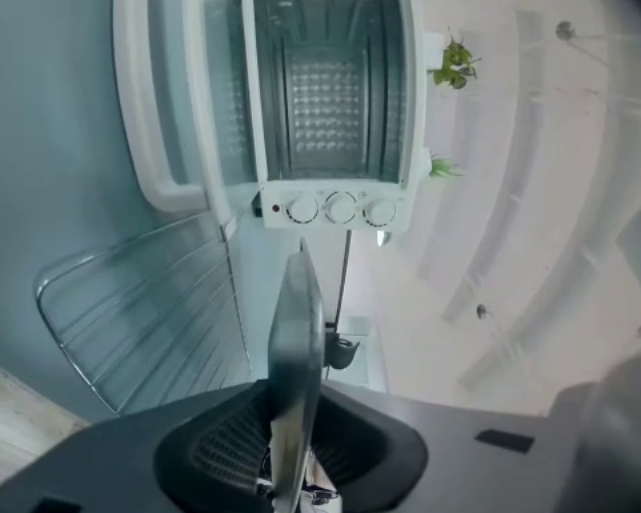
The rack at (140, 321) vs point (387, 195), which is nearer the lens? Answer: the rack at (140, 321)
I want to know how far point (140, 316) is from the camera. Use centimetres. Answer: 10cm
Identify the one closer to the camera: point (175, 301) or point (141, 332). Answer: point (141, 332)
